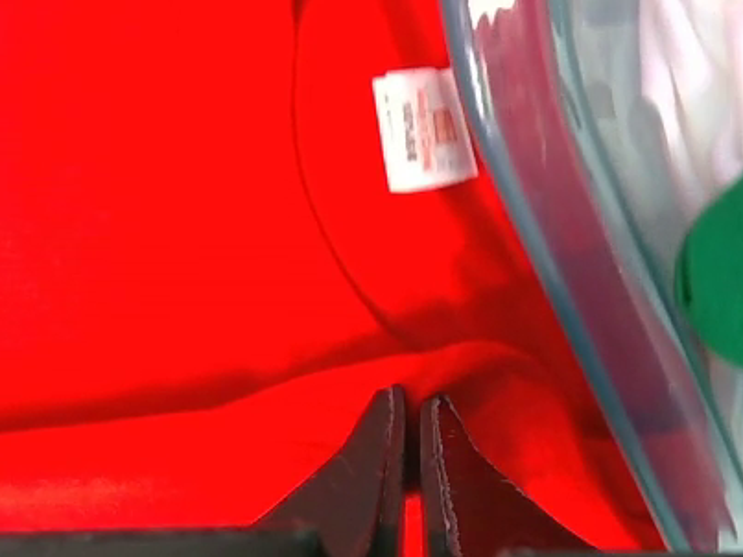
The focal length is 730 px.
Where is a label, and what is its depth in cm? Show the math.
Location: (428, 152)
Endpoints: (415, 71), (434, 188)
Size in pixels = √((434 − 415)² + (188 − 71)²) = 119 px
Actual size ≈ 2.7 cm
Distance = focal length × actual size / size in pixels = 730 × 2.7 / 119 = 16.6 cm
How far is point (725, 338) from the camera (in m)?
0.104
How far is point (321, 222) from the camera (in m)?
0.192
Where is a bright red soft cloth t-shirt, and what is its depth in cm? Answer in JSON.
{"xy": [124, 273], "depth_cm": 21.6}
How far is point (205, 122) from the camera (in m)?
0.190
